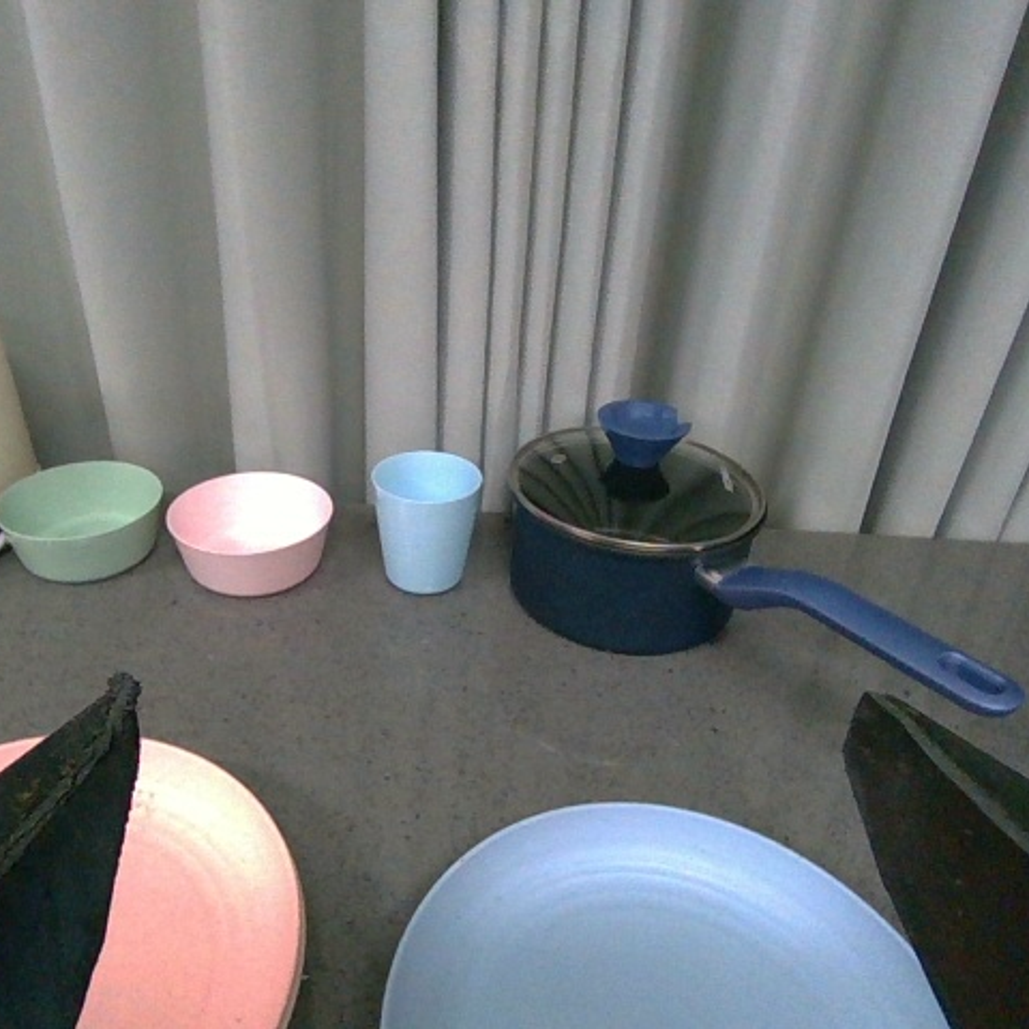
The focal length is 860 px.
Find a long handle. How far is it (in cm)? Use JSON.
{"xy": [910, 648], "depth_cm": 42.2}
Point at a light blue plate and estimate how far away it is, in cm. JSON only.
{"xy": [599, 916], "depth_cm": 37.6}
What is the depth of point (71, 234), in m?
0.599
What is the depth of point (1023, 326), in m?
0.584
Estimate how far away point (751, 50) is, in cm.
52.9
